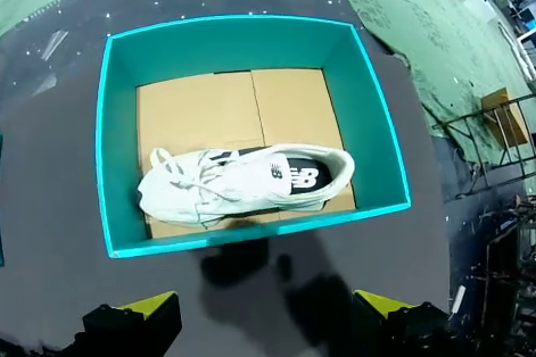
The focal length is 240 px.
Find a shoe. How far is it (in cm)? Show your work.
Pixel: (194, 189)
Endpoints: (245, 150), (247, 214)
Apparent size = sqrt((247 - 245)^2 + (214 - 150)^2) = 64 px
True size ≈ 7.9 cm
Depth = focal length * true size / apparent size = 240 * 7.9 / 64 = 29.6 cm
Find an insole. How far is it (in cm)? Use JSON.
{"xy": [310, 174], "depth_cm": 34.5}
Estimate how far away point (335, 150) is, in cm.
28.4
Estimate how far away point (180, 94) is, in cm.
36.3
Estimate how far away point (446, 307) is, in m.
0.458
